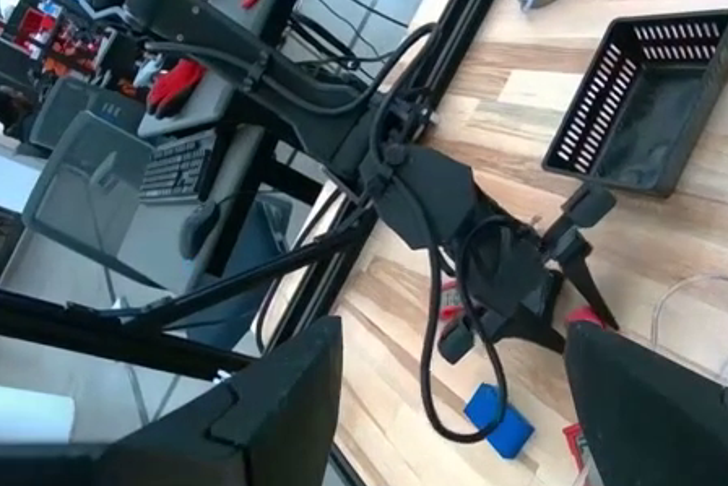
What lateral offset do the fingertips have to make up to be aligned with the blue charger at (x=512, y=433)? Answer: 0.079 m to the right.
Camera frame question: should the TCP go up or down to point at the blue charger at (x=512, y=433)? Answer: Down.
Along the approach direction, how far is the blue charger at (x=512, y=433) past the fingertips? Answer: 0.270 m.
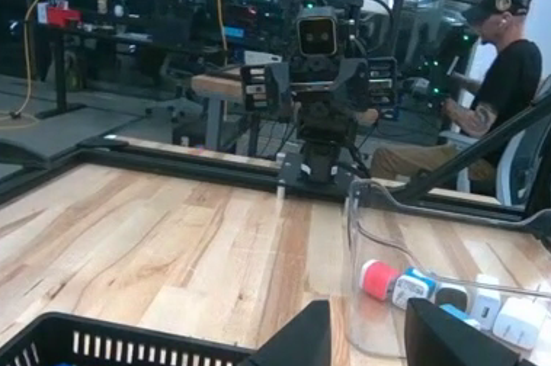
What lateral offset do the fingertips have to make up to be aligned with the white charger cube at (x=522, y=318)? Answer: 0.154 m to the right.
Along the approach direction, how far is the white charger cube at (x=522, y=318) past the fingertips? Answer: 0.259 m.
